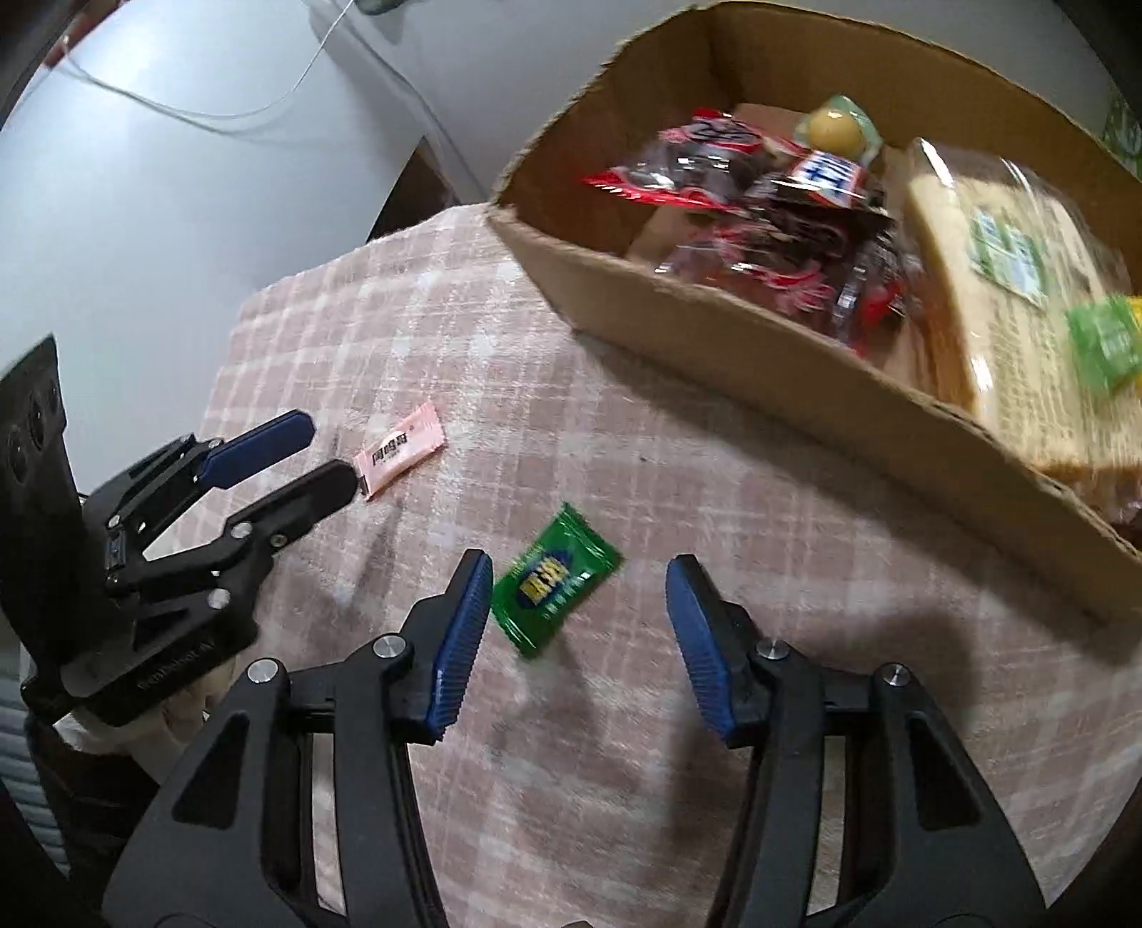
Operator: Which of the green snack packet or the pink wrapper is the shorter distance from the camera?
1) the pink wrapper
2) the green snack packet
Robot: 2
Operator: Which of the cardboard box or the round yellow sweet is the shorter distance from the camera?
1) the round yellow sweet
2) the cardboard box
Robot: 2
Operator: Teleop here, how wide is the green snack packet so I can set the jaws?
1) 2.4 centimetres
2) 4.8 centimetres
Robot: 1
